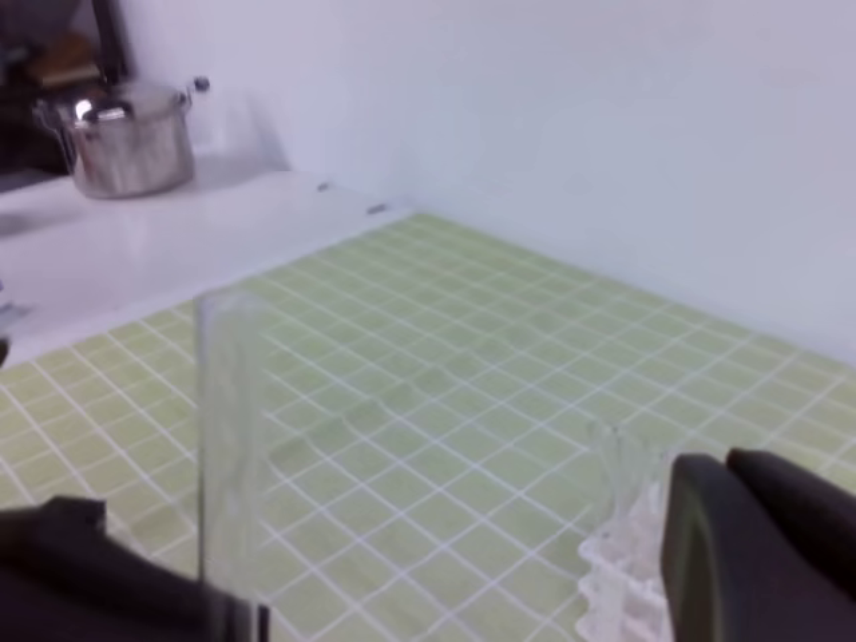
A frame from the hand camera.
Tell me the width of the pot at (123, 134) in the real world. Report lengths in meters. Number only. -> 0.19
